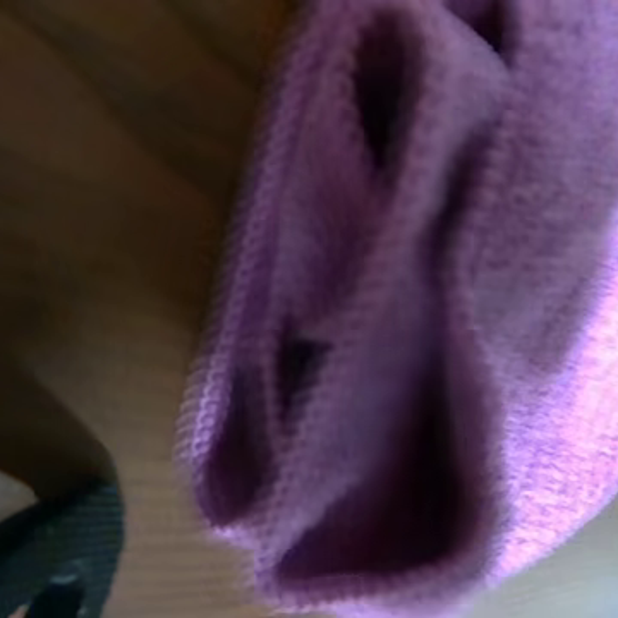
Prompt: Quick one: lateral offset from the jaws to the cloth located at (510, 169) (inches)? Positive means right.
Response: 0.8

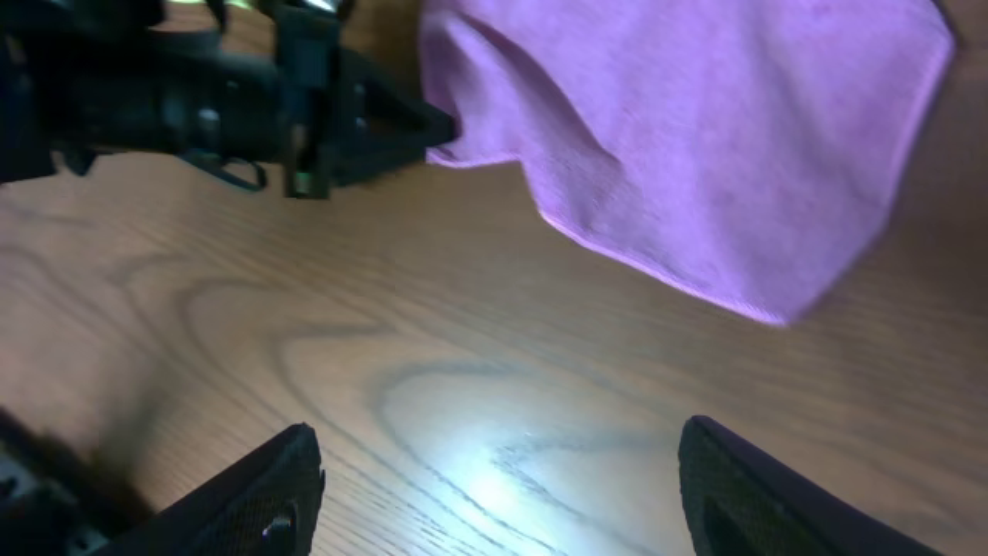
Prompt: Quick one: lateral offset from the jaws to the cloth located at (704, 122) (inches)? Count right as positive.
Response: 4.3

